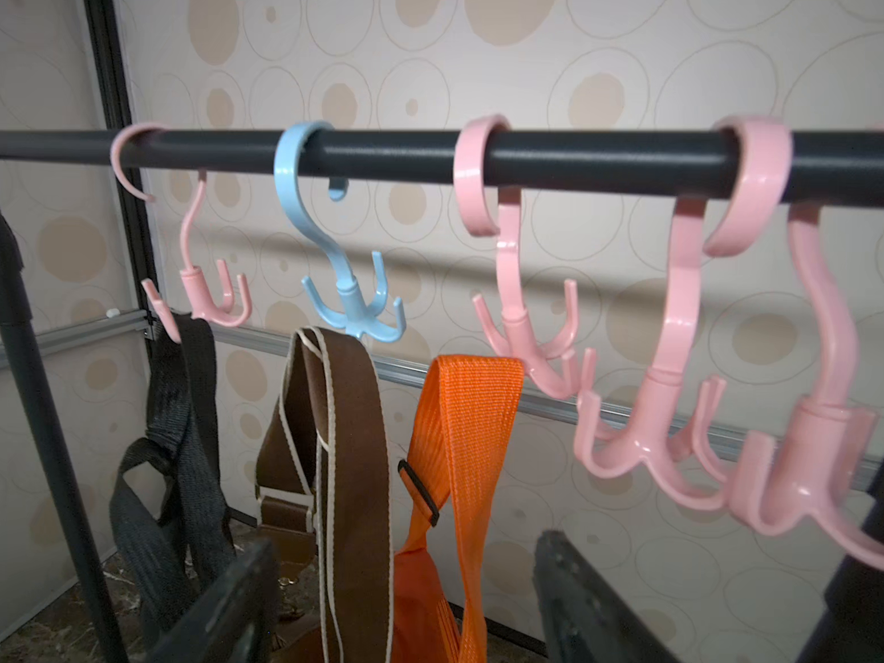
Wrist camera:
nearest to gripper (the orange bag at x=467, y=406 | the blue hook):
The orange bag.
